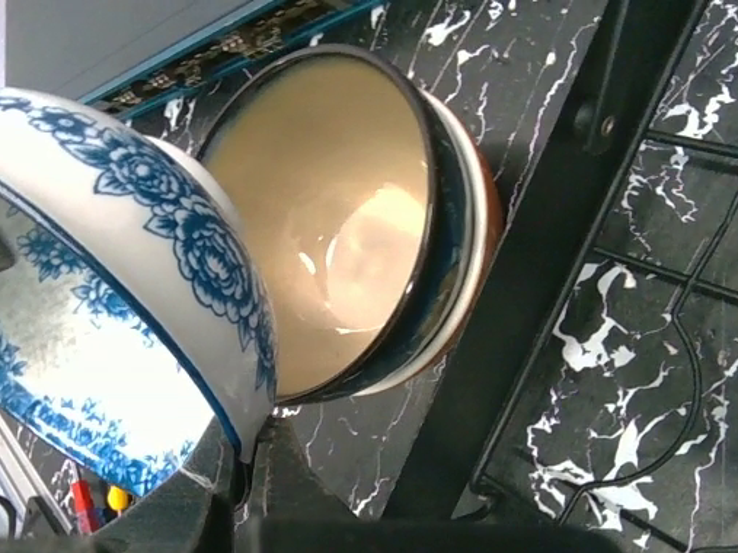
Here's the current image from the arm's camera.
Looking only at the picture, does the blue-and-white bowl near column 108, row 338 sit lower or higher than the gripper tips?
Higher
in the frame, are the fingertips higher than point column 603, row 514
Yes
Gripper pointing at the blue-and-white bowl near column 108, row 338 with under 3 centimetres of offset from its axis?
No
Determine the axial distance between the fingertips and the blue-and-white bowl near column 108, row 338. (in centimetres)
4.0
